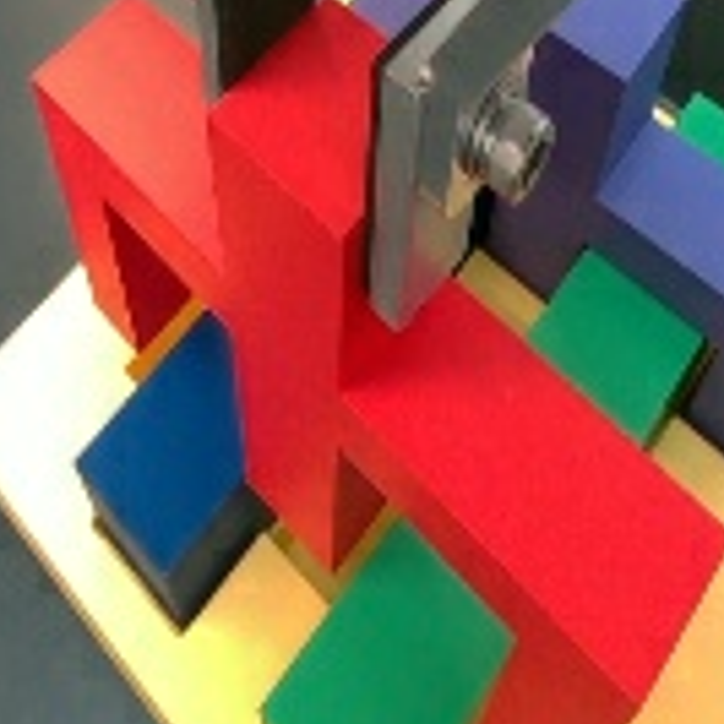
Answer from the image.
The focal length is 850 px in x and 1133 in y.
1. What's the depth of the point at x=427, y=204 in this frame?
0.126 metres.
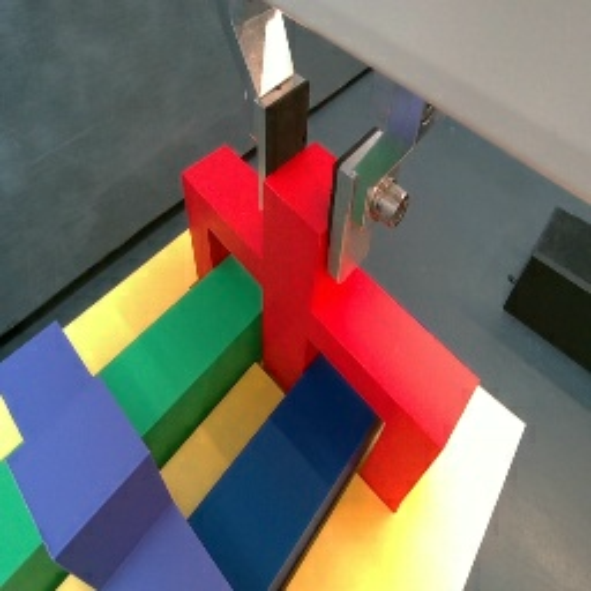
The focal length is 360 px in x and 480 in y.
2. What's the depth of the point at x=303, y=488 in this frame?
0.151 metres.
